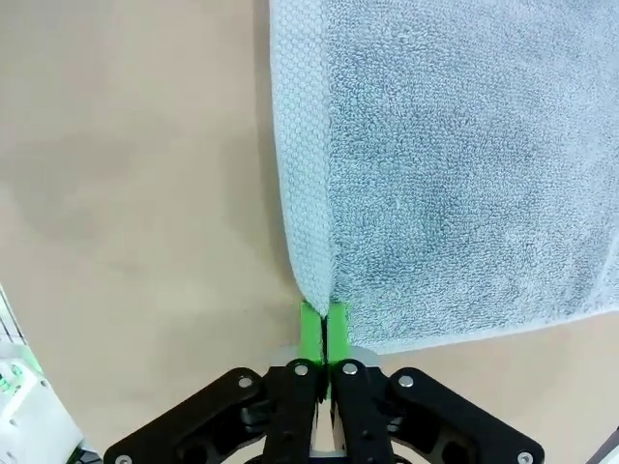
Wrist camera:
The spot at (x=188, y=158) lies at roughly 12.3 centimetres from the camera.
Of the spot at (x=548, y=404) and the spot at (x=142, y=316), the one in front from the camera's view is the spot at (x=142, y=316).
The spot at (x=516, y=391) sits 19.4 centimetres from the camera.
